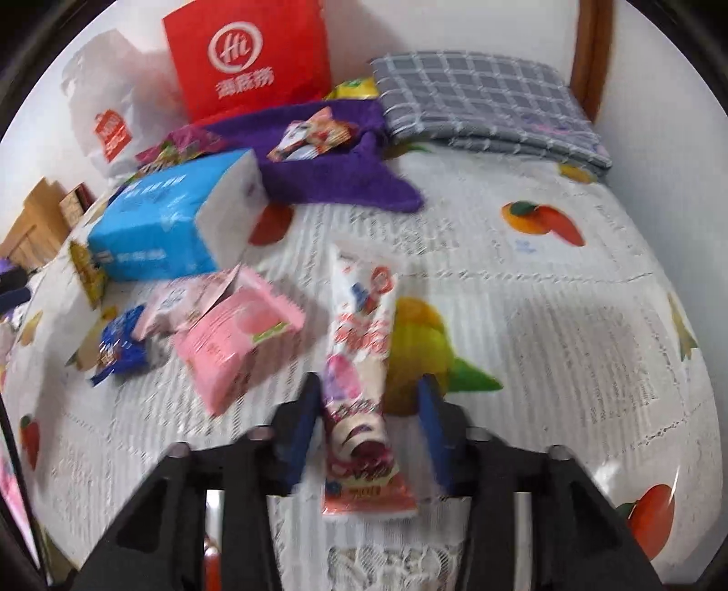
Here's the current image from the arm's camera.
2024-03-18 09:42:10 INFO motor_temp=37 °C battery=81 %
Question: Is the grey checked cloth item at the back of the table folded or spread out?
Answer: It is folded.

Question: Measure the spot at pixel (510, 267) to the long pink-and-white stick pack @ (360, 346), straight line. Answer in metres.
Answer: around 0.119 metres

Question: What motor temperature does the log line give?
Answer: 37 °C

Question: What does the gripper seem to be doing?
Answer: Reaching to pick up a slim snack packet

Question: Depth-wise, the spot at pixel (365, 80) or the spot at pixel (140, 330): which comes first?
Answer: the spot at pixel (140, 330)

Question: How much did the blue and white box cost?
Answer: Can't tell from the photo.

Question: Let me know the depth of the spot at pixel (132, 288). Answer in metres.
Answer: around 0.176 metres

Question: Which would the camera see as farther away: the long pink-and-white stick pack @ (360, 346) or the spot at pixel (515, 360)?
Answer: the spot at pixel (515, 360)

